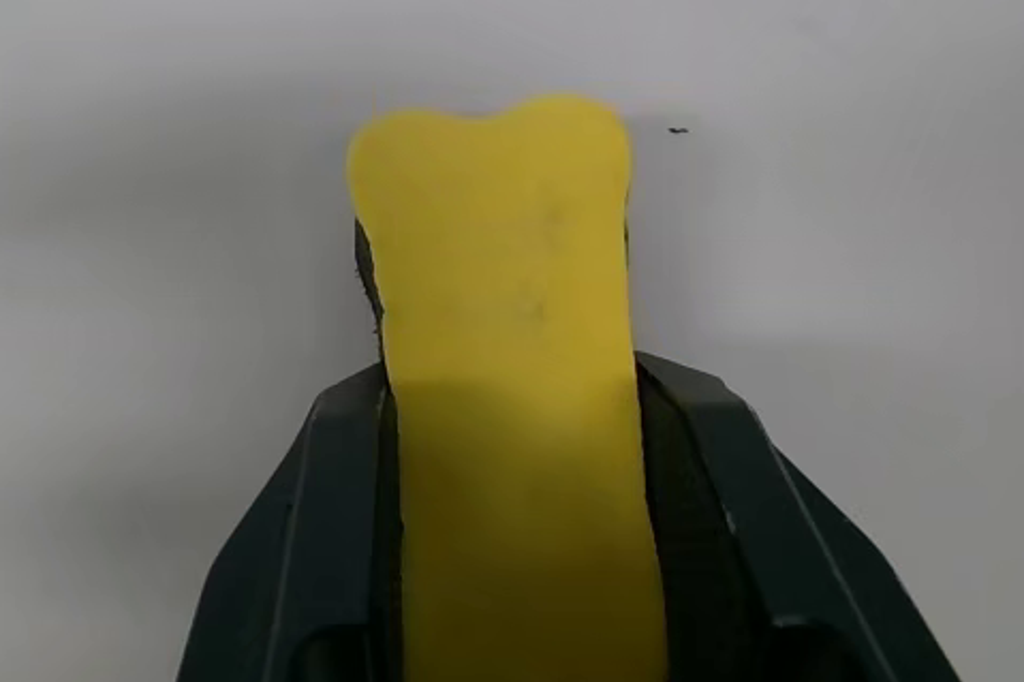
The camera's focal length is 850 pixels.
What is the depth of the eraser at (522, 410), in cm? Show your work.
Actual size ≈ 2.4 cm
Edge pixels: (397, 420), (636, 402)
Apparent size = √((636 − 397)² + (420 − 402)²) = 240 px
Distance from the camera = focal length × actual size ÷ apparent size = 850 × 2.4 ÷ 240 = 8.5 cm
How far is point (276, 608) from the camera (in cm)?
6.2
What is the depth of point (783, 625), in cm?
6.0
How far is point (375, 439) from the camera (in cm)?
7.5
